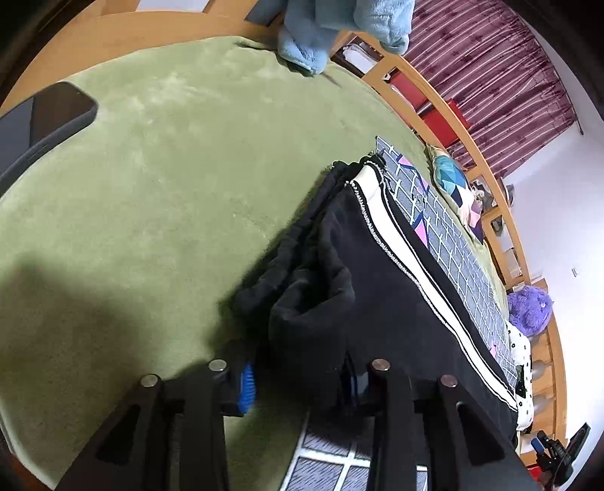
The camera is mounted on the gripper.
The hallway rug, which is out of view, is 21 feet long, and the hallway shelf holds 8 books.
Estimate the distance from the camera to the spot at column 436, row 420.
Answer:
Around 5.2 cm.
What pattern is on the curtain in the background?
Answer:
Stripes
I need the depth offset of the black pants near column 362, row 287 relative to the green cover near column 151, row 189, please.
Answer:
The black pants near column 362, row 287 are farther by 5.8 cm.
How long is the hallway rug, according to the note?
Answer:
The hallway rug is 21 feet long.
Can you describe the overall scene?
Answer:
A wide-angle view shows a bed with a green cover and a grey-blue checked cloth, with a black garment lying on top. Black gripper jaws reach in from the bottom of the view. Behind the bed's railing are a curtain and a pale wall.
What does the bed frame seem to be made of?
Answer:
Light-coloured wood
